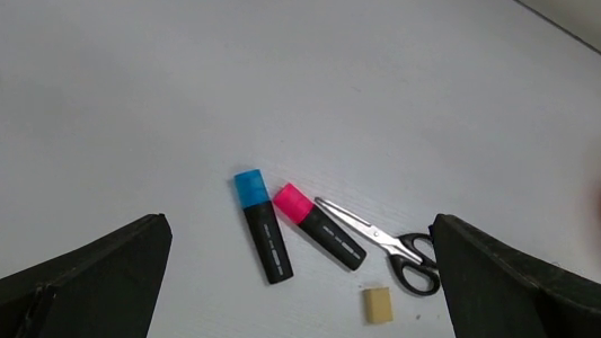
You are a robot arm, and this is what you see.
- hand lateral shift for the scissors (mm): 93 right
- measured fingertip distance to the blue marker (mm): 255
- forward gap from the fingertips along the tool axis to the scissors (mm): 138
